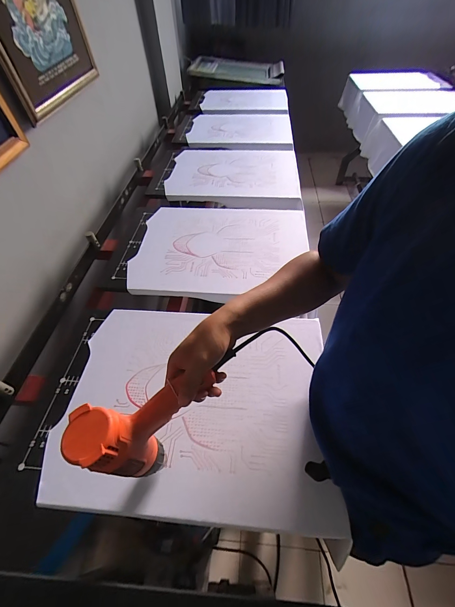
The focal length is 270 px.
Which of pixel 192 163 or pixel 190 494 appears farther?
pixel 192 163

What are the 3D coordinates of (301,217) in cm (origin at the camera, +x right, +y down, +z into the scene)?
(26.0, -30.2, 94.4)

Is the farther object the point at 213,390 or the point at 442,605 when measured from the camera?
the point at 442,605

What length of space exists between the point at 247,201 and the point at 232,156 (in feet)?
1.300

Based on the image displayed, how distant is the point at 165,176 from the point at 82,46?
0.463m

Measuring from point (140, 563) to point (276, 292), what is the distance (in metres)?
1.180

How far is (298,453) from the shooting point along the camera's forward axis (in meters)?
0.481

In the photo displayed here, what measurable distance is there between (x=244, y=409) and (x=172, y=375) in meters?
0.231

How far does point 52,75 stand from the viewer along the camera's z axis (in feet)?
2.495

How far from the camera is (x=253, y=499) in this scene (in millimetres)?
438

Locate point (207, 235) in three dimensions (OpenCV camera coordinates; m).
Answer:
(-0.066, -0.225, 0.886)

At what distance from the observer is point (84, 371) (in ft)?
1.934

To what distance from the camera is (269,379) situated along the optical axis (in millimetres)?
566

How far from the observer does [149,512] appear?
431 millimetres

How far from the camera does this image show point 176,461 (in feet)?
1.559

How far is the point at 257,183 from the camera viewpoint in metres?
1.101

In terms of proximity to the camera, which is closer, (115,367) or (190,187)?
(115,367)

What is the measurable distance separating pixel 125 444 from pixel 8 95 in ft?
2.671

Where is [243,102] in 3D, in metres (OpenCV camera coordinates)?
(0.110, -1.380, 1.844)

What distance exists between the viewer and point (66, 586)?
0.382 m

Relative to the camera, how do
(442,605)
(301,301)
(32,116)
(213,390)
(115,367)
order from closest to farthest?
1. (213,390)
2. (301,301)
3. (115,367)
4. (32,116)
5. (442,605)

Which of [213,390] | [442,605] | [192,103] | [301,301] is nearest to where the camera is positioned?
[213,390]

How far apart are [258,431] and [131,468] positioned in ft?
0.784
